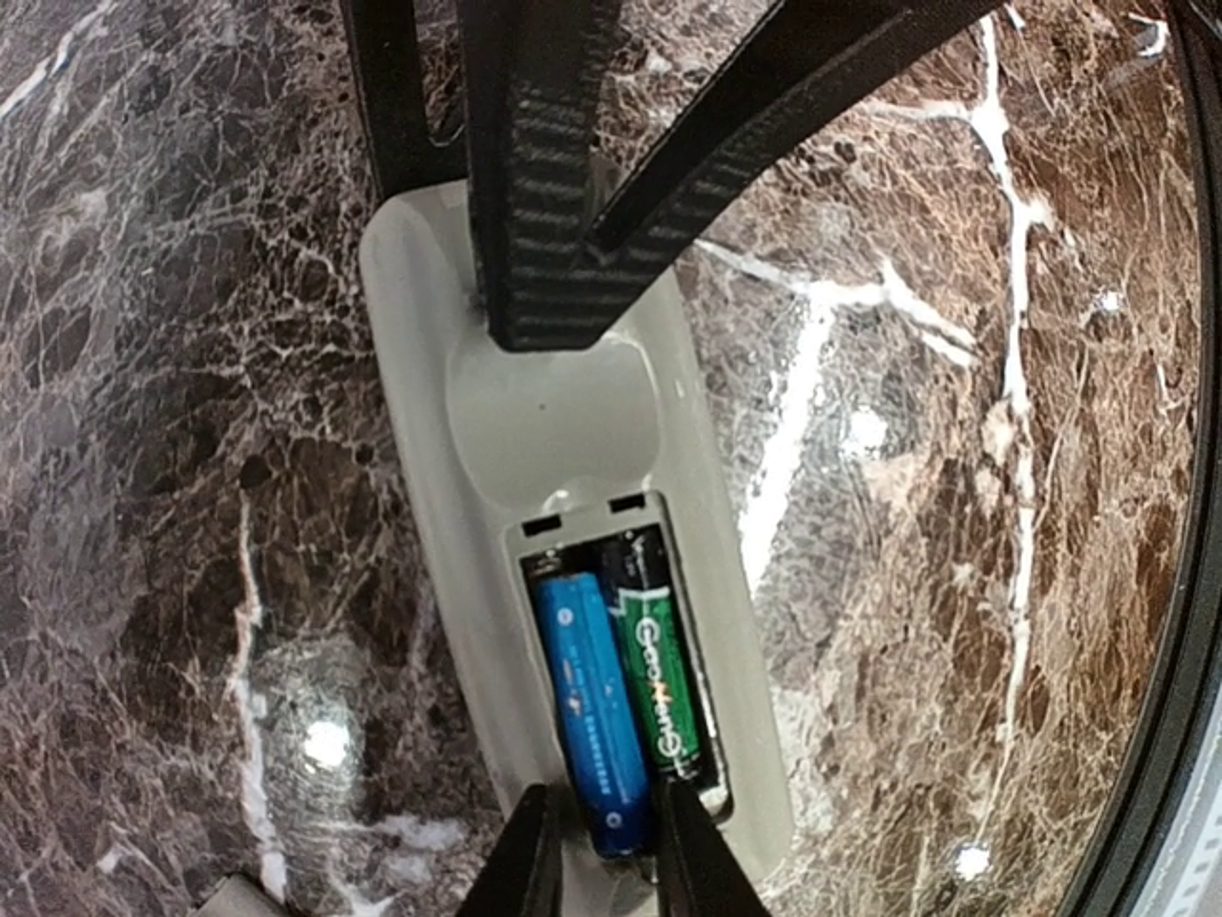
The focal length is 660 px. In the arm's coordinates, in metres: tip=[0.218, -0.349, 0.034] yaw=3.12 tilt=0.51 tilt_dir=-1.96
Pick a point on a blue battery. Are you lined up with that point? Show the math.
Blue battery: at (608, 772)
Spot straight below the gripper: (586, 759)
Offset right in the image: about -0.001 m
Offset up in the image: about 0.009 m
Image right, in the arm's axes = (cos(yaw), sin(yaw)) = (cos(3.12), sin(3.12)) = (-1.000, 0.022)
Image up, in the arm's axes = (-sin(yaw), cos(yaw)) = (-0.022, -1.000)
Move = offset right * image right + offset up * image up = -0.001 * (-1.000, 0.022) + 0.009 * (-0.022, -1.000) = (0.001, -0.009) m
Goal = tip + move = (0.218, -0.349) + (0.001, -0.009) = (0.219, -0.358) m
Length of the move = sqrt(0.001^2 + (-0.009)^2) = 0.009 m
Lined up (within 0.02 m)? 0.009 < 0.02, so yes
